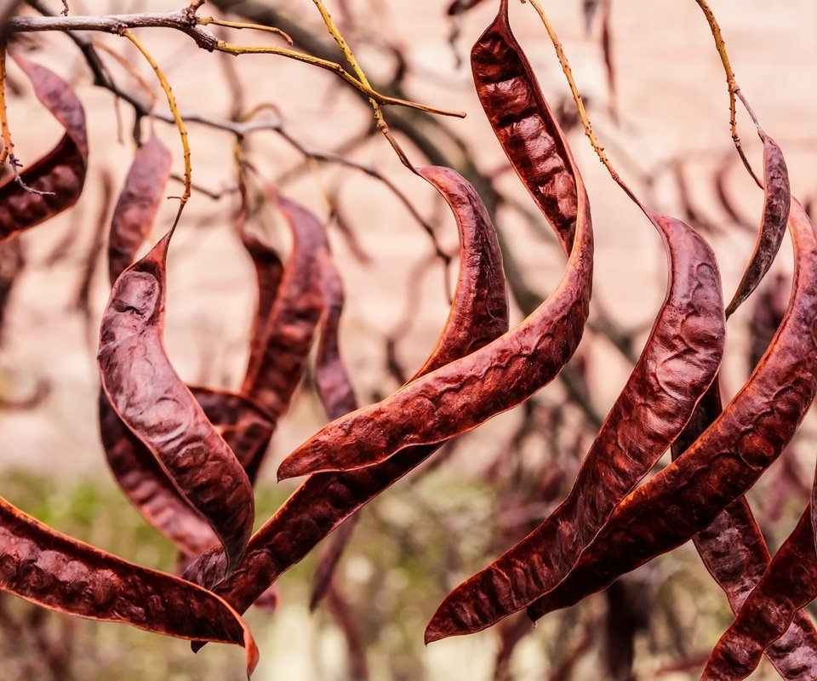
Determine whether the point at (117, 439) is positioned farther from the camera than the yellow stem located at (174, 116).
Yes.
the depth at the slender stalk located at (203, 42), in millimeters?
Close to 349 mm.
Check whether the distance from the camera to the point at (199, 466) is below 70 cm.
Yes.
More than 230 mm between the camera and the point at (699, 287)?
Yes.
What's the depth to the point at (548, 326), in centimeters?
It's about 34.0 cm away.
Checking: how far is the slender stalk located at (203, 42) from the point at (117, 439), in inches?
They're about 5.7 in apart.
